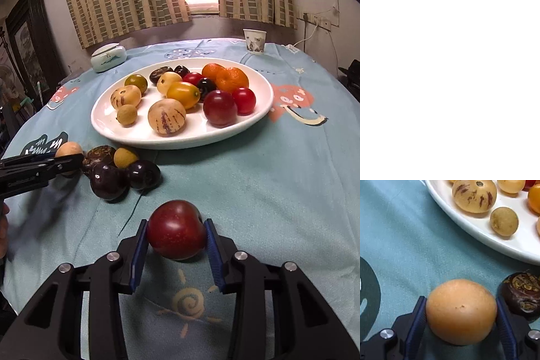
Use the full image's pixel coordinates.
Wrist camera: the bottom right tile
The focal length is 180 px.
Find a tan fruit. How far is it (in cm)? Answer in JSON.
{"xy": [461, 311], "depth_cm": 9.8}
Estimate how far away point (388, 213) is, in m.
0.171
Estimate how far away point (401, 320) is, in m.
0.091
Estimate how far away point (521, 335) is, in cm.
7.8
